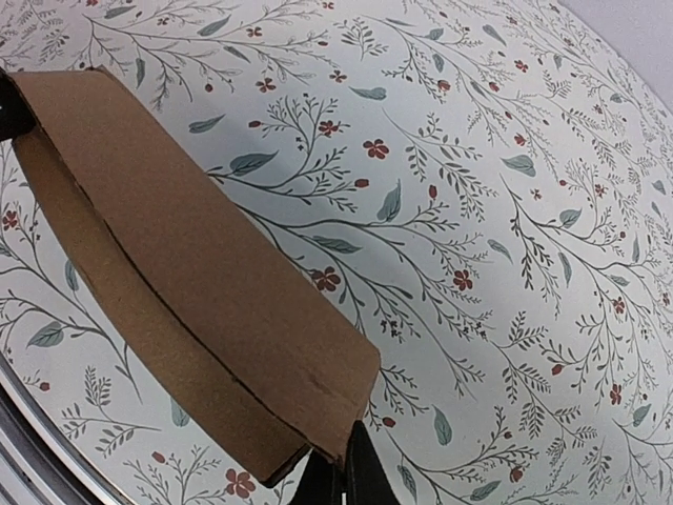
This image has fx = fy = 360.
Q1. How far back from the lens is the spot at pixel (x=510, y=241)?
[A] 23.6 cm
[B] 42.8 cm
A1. [A]

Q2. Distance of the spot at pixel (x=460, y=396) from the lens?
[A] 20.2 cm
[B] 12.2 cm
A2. [A]

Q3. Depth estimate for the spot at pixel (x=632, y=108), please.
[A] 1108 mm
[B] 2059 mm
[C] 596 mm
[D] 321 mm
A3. [D]

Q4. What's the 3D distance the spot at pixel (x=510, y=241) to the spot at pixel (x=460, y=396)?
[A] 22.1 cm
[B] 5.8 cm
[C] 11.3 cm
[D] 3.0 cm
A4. [C]

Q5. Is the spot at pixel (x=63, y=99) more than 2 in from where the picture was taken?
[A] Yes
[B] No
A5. [A]

